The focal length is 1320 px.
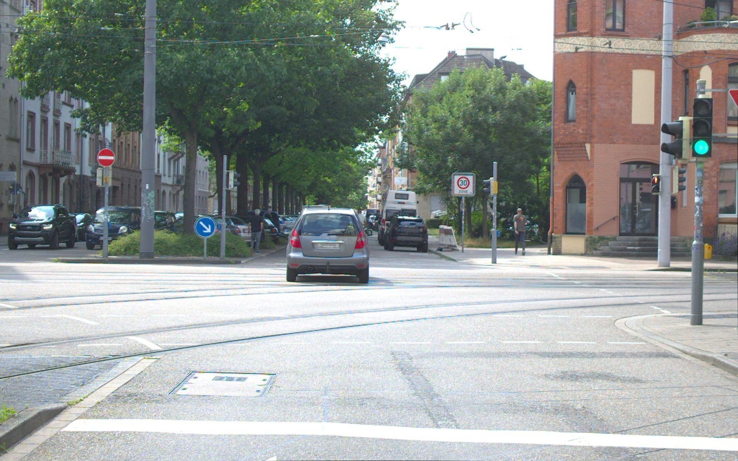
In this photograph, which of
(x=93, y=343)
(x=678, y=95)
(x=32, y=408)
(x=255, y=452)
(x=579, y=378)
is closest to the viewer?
(x=255, y=452)

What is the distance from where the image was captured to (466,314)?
19.3 meters

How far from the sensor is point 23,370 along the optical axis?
11865 mm

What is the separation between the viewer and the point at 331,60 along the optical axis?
49.8 metres

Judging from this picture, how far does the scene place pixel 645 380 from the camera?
490 inches

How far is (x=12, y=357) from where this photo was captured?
1285 cm

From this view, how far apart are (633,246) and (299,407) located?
132ft

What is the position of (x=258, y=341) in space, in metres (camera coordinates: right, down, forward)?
(-1.22, 1.31, 14.94)

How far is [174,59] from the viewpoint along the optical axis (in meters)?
42.8

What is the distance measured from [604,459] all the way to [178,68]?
35314mm

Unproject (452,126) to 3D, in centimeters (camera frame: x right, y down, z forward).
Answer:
(474, -541, 7204)

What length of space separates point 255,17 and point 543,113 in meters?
30.1

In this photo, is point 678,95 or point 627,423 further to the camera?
point 678,95

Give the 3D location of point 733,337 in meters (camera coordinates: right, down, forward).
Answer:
(4.63, 1.40, 16.61)

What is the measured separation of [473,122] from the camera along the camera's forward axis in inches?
2819

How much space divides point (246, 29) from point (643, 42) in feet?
51.1

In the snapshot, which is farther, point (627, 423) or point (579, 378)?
point (579, 378)

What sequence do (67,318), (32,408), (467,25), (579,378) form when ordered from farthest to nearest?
(467,25) → (67,318) → (579,378) → (32,408)

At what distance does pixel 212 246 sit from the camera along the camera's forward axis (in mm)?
46013

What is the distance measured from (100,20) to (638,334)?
2930 cm

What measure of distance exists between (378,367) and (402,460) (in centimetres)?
482

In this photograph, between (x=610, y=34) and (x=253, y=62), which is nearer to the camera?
(x=253, y=62)

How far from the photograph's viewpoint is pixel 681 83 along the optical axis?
164 ft
